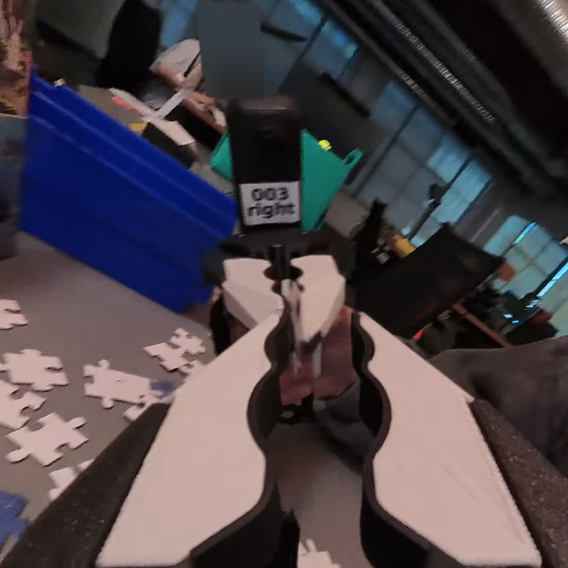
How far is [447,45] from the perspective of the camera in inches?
195.93

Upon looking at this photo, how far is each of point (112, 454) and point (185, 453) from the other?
14 mm

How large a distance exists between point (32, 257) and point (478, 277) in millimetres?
1079

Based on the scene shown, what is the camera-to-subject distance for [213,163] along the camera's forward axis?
4.725 feet

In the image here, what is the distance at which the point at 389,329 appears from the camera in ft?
4.226

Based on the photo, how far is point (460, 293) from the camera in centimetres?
118.4

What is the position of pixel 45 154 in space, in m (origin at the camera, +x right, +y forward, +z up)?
(-0.202, 0.415, 0.105)

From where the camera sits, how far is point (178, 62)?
308.9 centimetres

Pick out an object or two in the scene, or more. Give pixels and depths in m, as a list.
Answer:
- table (4, 398): 0.259 m
- blue bin (108, 191): 0.424 m

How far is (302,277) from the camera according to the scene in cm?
21.8

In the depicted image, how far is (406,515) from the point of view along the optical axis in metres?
0.062

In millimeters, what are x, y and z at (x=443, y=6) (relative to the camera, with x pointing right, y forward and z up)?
(1667, 4713, 2753)

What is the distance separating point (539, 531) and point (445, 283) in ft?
4.229

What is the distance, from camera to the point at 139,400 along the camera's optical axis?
32.0 centimetres
